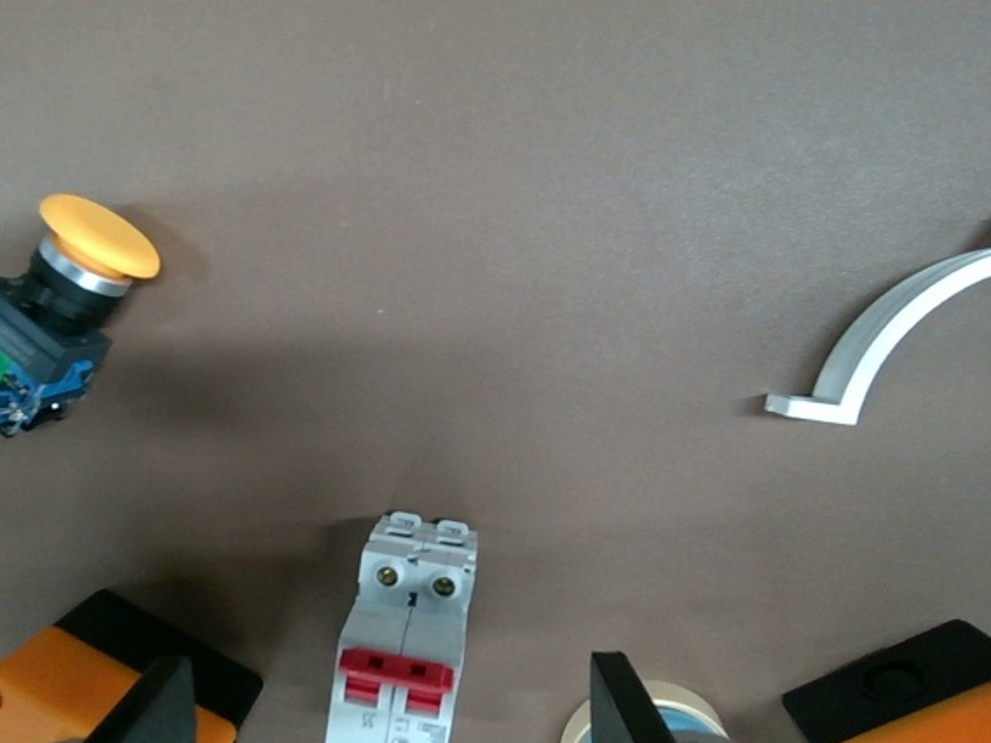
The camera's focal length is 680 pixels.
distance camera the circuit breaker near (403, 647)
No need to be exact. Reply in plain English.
It's roughly 190mm from the lens.
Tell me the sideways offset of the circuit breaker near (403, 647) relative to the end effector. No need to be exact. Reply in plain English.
I'd say 2mm to the right.
